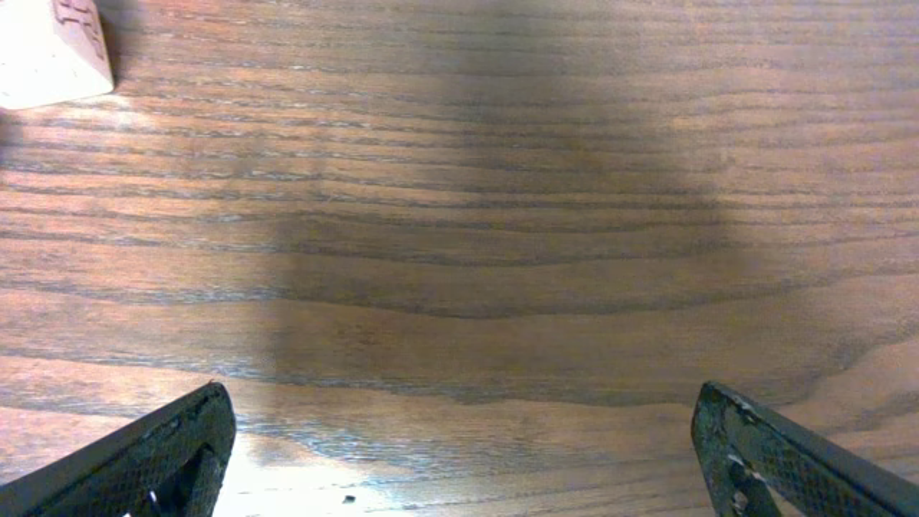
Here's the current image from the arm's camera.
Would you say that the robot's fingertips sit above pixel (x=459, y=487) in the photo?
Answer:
Yes
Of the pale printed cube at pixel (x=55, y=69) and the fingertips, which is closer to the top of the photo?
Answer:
The pale printed cube at pixel (x=55, y=69)
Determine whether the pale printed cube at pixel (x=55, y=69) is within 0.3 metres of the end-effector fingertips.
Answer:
Yes
